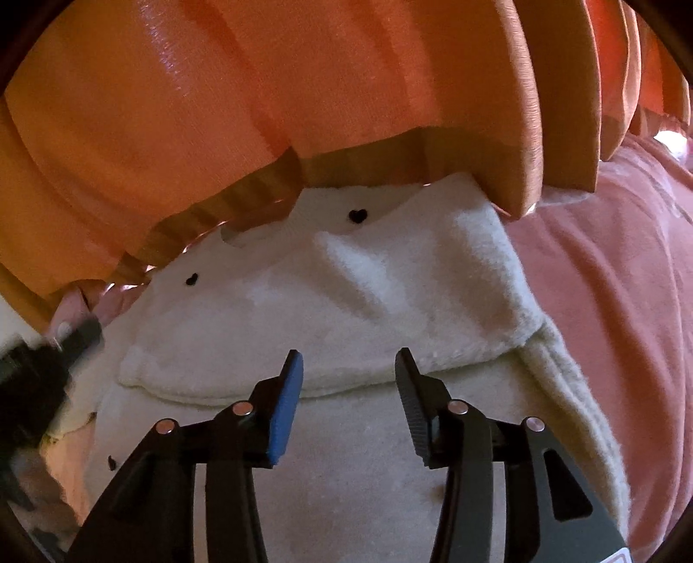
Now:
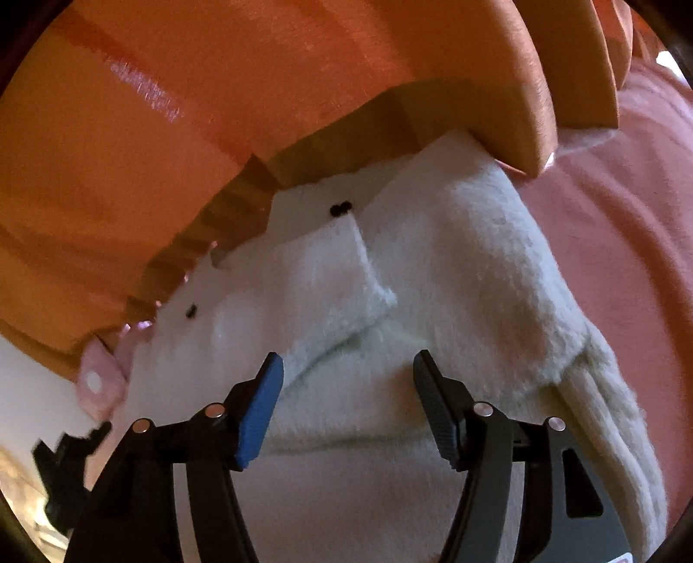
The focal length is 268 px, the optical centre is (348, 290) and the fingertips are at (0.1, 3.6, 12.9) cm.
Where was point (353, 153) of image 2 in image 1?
[376, 172]
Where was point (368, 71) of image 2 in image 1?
[408, 109]
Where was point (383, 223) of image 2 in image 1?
[395, 231]
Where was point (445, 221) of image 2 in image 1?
[447, 237]
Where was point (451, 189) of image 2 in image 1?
[454, 216]
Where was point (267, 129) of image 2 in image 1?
[314, 134]
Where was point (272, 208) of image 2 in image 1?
[297, 201]
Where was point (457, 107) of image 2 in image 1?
[469, 155]
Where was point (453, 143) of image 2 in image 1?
[459, 182]
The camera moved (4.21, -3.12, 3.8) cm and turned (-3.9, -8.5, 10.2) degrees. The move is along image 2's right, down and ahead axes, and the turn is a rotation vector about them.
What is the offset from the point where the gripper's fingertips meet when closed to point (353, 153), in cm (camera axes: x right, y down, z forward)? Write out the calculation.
Same point in image 1: (376, 172)
Lens distortion: small
With the camera's turn undone = (376, 172) rotated by (3.9, 8.5, -10.2) degrees = (394, 140)
Parallax in x = 394 - 353 = 41 px
Pixels from centre = 394 - 348 = 46 px
Depth = (focal length · move right - pixels from centre · move ahead) / parallax = (268 · 4.21 - 46 · 3.8) / 41 = (1128.28 - 174.8) / 41 = 953.48 / 41 = 23.3 cm
Right of the camera ≈ 0.4 cm
Down from the camera ≈ -13.1 cm
Offset = (right, down, depth) - fingertips = (0.4, -13.1, 23.3) - (0.1, 3.6, 12.9) = (0.3, -16.7, 10.4) cm
Between the fingers? no
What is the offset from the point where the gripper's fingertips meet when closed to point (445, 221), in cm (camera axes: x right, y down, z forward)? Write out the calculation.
Same point in image 1: (447, 237)
Lens distortion: too large to triangulate
Depth ≈ 14.9 cm
Right of the camera ≈ 5.8 cm
Down from the camera ≈ -4.1 cm
Offset = (right, down, depth) - fingertips = (5.8, -4.1, 14.9) - (0.1, 3.6, 12.9) = (5.7, -7.7, 2.0) cm
Between the fingers? no
